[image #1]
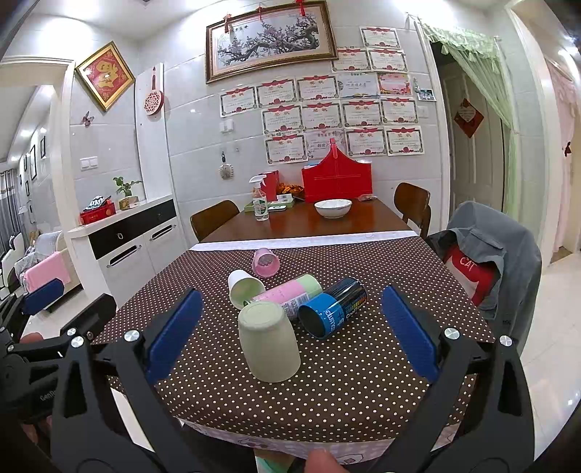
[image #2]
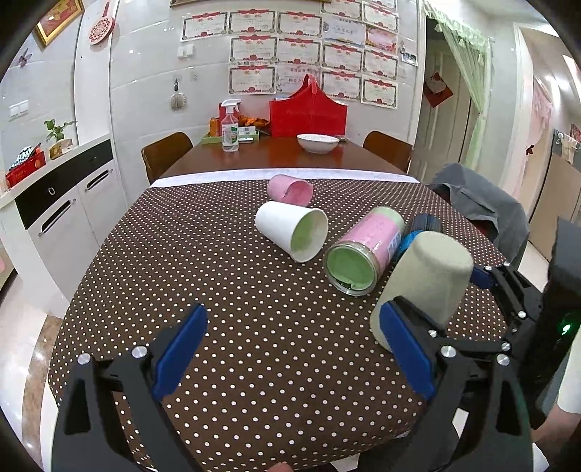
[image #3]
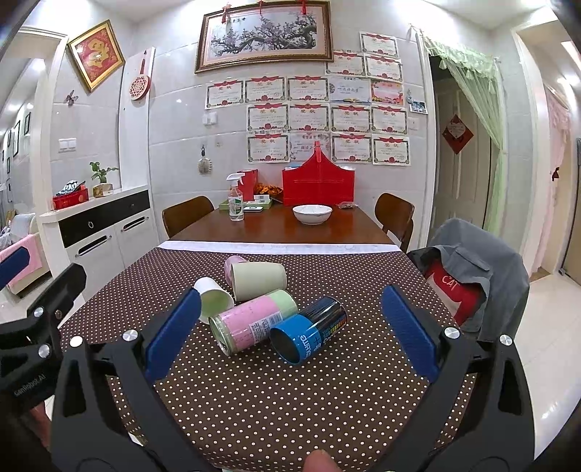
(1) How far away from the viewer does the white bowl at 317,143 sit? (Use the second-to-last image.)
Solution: 77.5 centimeters
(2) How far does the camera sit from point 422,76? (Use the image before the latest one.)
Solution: 108.5 centimeters
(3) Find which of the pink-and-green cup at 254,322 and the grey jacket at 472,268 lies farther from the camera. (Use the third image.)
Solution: the grey jacket
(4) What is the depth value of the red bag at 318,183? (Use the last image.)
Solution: 124.9 centimeters
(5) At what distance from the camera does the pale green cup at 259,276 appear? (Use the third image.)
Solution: 42.8 centimeters
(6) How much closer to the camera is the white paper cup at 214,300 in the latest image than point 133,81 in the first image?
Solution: 99.8 centimeters
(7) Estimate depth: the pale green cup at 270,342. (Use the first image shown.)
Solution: 24.1 centimeters
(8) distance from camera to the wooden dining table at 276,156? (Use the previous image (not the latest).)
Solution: 74.5 centimeters
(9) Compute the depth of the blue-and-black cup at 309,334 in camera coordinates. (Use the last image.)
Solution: 27.6 centimeters
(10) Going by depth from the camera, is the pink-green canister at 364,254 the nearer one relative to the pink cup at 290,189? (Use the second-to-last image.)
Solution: yes
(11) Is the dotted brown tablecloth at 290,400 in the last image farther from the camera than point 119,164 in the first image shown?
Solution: no
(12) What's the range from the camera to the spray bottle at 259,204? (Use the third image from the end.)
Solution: 106.5 centimeters
